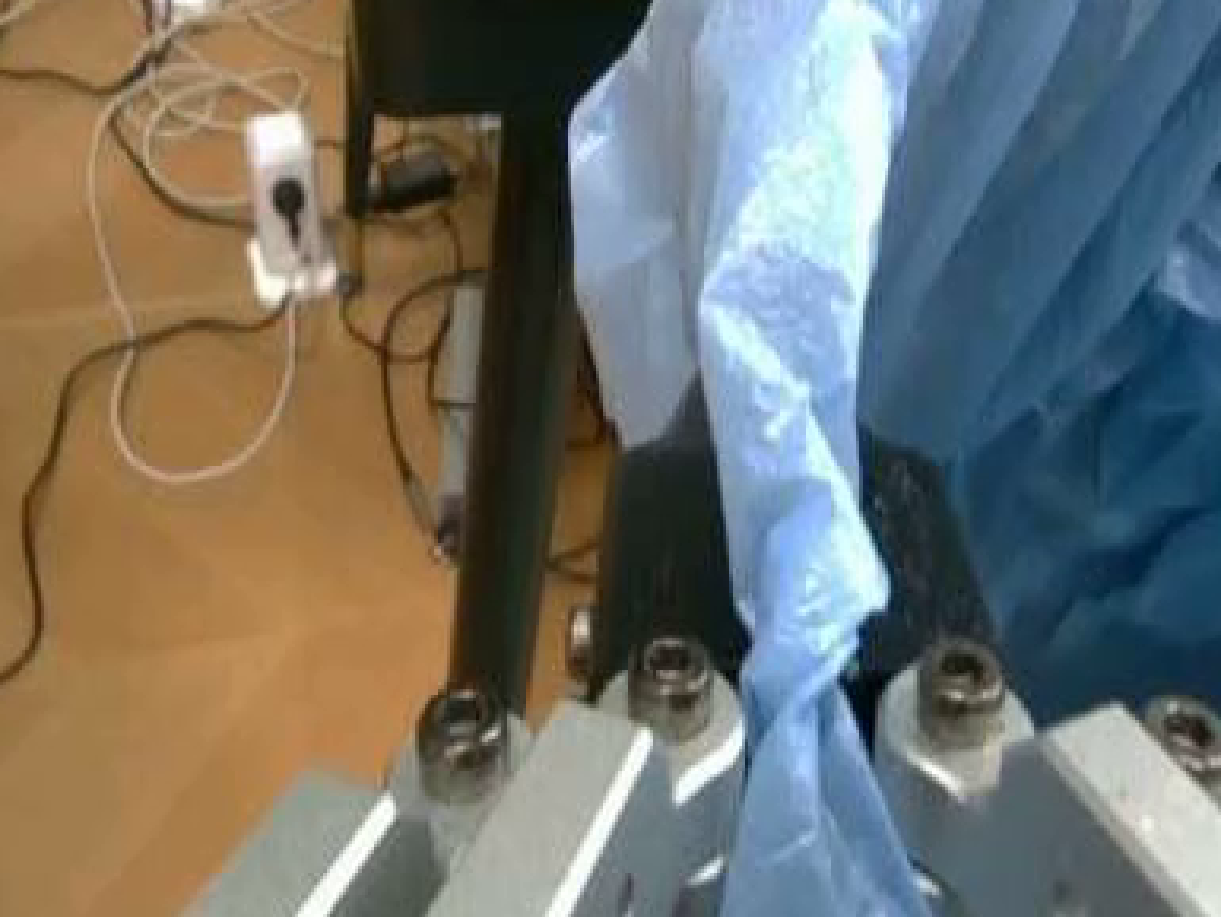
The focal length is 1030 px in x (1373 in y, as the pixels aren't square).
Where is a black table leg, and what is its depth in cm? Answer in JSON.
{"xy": [528, 312], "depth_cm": 42.6}
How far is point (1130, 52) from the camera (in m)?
0.154
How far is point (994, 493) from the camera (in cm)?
20.9
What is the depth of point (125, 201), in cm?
129.3
